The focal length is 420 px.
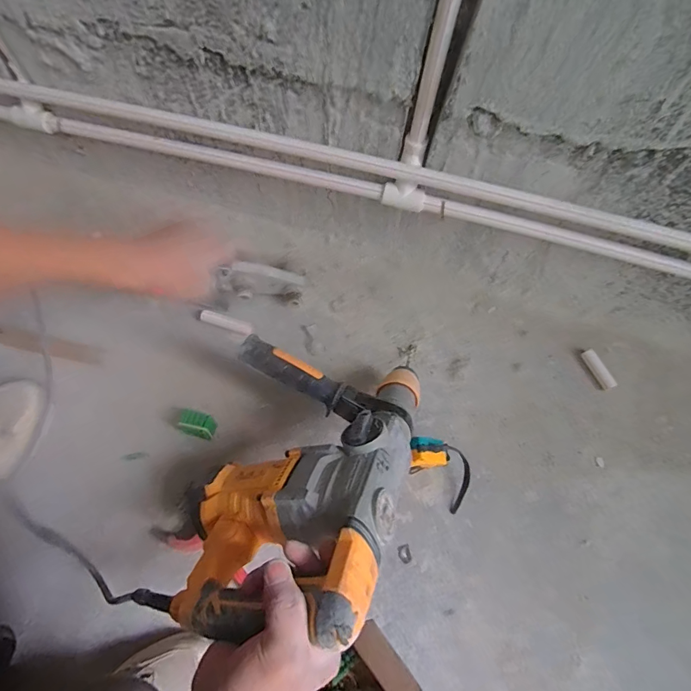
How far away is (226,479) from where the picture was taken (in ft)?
1.540

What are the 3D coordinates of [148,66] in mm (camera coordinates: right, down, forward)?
(-245, -346, 522)

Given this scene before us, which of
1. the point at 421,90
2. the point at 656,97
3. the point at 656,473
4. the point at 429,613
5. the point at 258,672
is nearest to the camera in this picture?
the point at 258,672

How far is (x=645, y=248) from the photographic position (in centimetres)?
56.0

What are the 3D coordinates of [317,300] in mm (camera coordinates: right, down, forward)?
(-47, -75, 699)

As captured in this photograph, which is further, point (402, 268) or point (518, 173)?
point (402, 268)

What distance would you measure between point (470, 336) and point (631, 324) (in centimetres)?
26.3

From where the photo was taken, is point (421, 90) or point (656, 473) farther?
point (656, 473)

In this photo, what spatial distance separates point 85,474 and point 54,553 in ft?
0.316

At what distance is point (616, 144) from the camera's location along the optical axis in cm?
44.9

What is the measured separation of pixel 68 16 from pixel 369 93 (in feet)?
1.194

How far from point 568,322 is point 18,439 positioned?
0.830 metres

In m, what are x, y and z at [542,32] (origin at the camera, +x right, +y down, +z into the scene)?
(0.178, -0.283, 0.380)

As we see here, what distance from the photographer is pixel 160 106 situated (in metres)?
0.564

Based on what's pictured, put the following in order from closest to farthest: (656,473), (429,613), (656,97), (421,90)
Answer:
(656,97)
(421,90)
(429,613)
(656,473)

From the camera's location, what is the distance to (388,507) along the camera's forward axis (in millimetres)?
395

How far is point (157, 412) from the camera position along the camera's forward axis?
62.0cm

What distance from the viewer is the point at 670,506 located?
0.588 m

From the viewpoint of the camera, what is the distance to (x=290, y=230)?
2.327ft

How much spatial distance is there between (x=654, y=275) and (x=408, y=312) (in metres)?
0.353

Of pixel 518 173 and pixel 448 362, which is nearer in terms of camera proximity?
pixel 518 173

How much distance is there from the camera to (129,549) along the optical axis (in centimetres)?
53.6

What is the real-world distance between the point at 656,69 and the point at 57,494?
0.816 m
